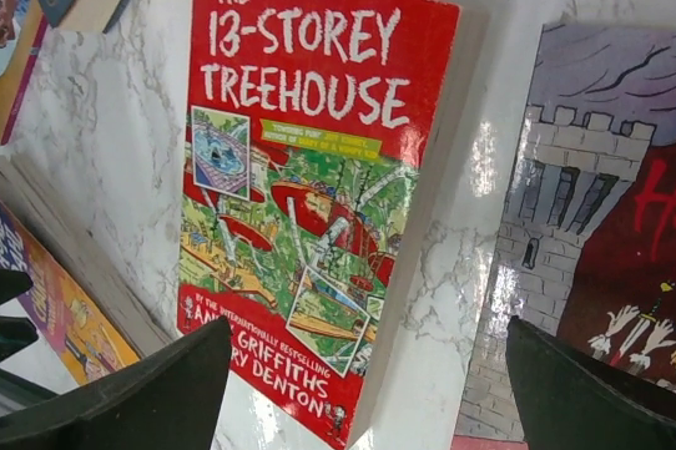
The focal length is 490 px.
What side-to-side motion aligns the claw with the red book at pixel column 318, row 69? About 2cm left.
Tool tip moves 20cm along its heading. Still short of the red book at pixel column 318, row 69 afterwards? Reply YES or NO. NO
